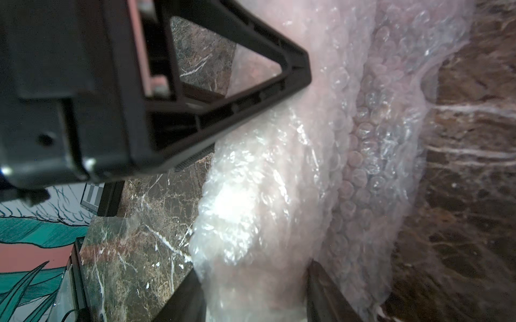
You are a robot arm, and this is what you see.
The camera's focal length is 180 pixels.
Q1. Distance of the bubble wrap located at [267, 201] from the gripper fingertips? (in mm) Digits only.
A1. 42

